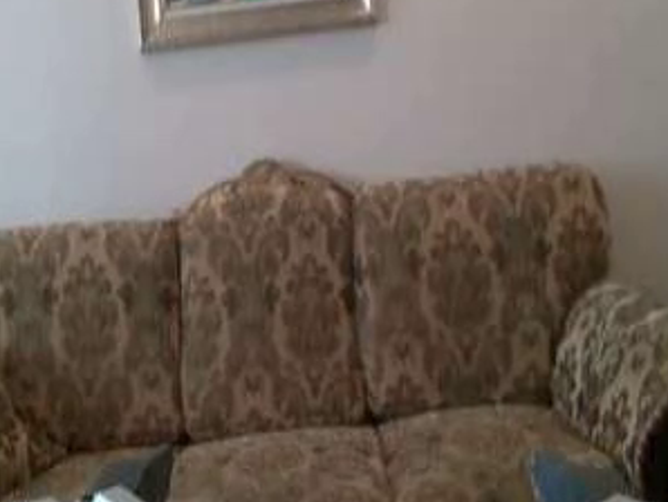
Question: Give me the direct distance from point [568, 189] to point [657, 326]. In meters, please. Just the number.
Answer: 0.57

Question: Give me the direct distance from point [418, 178] to point [572, 115]. In meters, please. Just the number.
Answer: 0.54

Question: Give me the direct distance from point [429, 187] to point [19, 133]. In meters, please. Just the number.
Answer: 1.39

Question: Which is nearer to us in this shot, point [572, 115] or point [657, 326]?
Answer: point [657, 326]

Question: So how far away from us is point [45, 160] in this picture? In meters, please. Just the number.
Answer: 2.45

